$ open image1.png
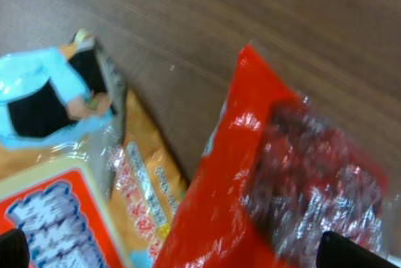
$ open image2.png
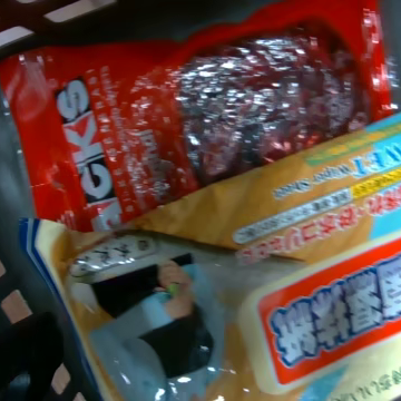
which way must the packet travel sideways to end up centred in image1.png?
right

